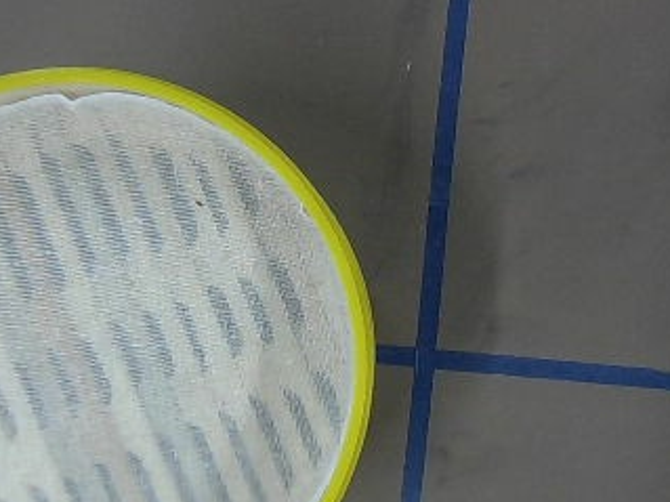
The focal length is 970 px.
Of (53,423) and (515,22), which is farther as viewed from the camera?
(515,22)

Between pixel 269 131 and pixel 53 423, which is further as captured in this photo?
pixel 269 131

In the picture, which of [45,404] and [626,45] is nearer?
[45,404]

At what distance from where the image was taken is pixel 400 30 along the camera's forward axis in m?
0.484

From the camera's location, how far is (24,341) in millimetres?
399

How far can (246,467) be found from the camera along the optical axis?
397mm

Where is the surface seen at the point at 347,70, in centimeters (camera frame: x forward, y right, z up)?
(48.4, 0.6, 8.9)

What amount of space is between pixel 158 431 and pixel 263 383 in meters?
0.047

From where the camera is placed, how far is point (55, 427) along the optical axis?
0.399m

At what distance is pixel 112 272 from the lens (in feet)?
1.309

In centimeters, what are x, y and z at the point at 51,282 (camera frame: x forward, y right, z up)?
(39.9, -11.5, -1.3)

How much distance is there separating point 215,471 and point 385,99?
0.200 m

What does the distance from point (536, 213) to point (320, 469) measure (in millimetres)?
175

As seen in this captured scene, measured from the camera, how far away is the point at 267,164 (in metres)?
0.368

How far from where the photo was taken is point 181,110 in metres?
0.372

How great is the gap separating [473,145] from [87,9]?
20.0 cm

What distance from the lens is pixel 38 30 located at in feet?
1.593

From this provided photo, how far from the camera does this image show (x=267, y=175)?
1.271 feet

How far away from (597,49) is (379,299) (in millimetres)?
164

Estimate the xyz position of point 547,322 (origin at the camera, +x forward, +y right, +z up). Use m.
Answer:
(0.481, 0.106, -0.036)

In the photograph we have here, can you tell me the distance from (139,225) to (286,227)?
60 mm
